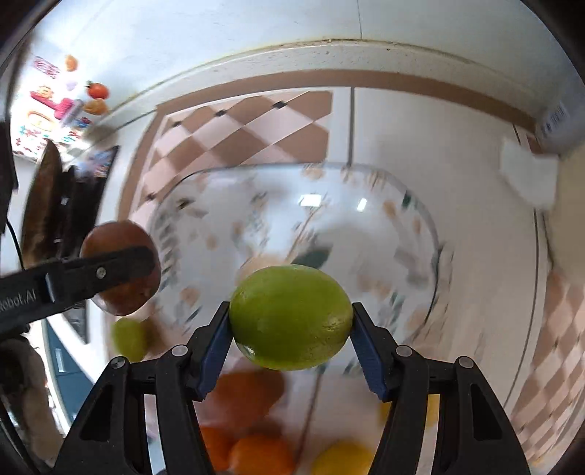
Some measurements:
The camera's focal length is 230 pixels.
Question: Please compute the straight-line distance between the point at (x=363, y=95) and the green fruit at (x=130, y=338). I need it in inches. Round it.
Answer: Roughly 15 inches.

Question: What's the distance to the point at (x=363, y=95) from the camera position (inches)? Round it.
Answer: 8 inches from the camera.

Question: How far is the point at (x=327, y=232) located from the point at (x=163, y=375) (inches)? Round it.
Answer: Around 6 inches.

Question: What's the range from the camera to the green fruit at (x=130, y=338) (inches)? Round it.
Answer: Somewhere near 8 inches.

Question: Estimate the distance between the camera and the point at (x=125, y=322). I need it in inches. Round it.
Answer: About 8 inches from the camera.

